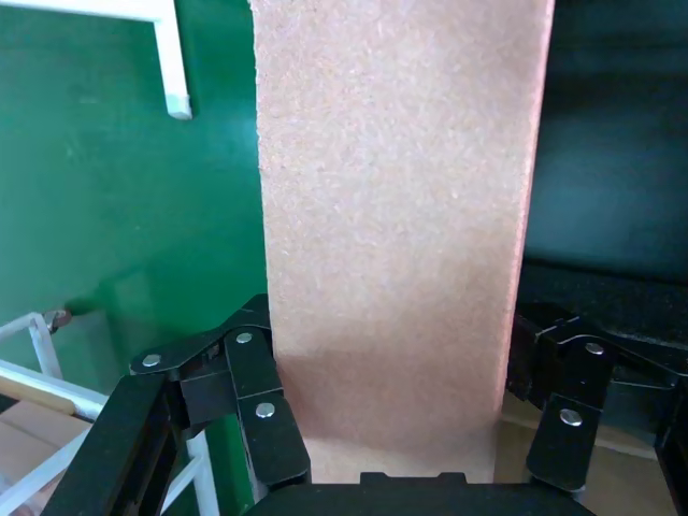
1. From the viewpoint of this shot, is the spot at pixel (x=582, y=280) under 70 cm away? Yes or no?
Yes.
2. From where this photo was taken, how far away is the spot at pixel (x=638, y=29)? Give it in centimeters.
32 cm.
3. What distance separates the spot at pixel (x=58, y=383) from the camera? Give it in centimeters.
126 cm.
4. From this vantage point, how far off is the spot at pixel (x=130, y=26)? Give it in centimeters.
122 cm.
